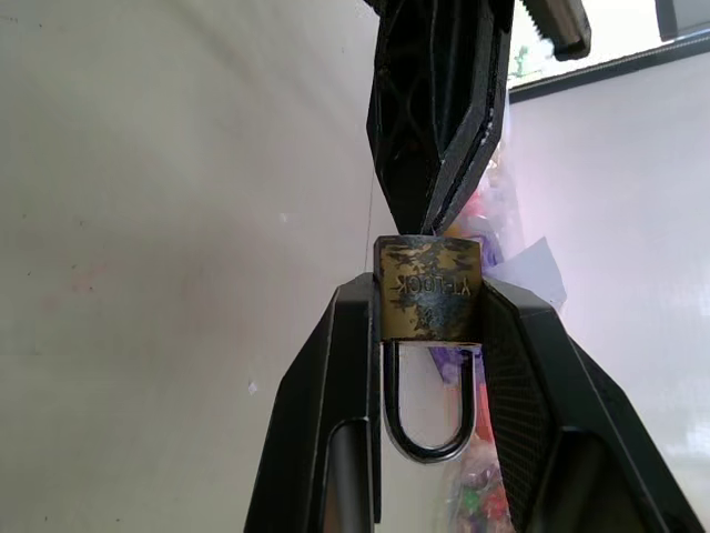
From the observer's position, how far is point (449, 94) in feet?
0.319

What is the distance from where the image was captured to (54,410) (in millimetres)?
132

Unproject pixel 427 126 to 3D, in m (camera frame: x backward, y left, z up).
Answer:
(-0.099, -0.018, 0.031)

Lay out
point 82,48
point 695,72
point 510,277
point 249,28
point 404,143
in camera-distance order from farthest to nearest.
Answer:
point 695,72 → point 510,277 → point 249,28 → point 82,48 → point 404,143

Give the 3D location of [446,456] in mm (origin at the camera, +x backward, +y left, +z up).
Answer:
(-98, -22, -43)

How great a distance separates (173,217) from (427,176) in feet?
0.403

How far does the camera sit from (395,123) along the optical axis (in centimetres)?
10.5

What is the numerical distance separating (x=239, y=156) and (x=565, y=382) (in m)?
0.202

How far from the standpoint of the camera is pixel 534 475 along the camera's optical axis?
0.205 feet

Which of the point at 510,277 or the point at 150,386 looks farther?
the point at 510,277

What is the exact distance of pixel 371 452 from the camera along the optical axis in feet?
0.203

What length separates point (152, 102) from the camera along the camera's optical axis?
183 millimetres

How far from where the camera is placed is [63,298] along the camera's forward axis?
0.140 metres

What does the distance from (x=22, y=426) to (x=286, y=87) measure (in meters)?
0.231

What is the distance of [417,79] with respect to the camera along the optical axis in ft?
0.322

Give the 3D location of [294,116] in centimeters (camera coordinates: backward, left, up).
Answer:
(-28.6, 3.6, 9.7)

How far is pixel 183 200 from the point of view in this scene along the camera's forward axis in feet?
0.622

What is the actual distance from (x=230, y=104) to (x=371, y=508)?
21.1cm

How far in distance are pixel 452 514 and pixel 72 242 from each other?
0.380 metres

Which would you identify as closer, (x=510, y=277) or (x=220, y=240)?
(x=220, y=240)

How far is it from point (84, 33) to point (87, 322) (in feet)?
0.343

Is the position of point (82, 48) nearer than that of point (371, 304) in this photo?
No

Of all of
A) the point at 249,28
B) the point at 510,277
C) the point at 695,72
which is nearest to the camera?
the point at 249,28
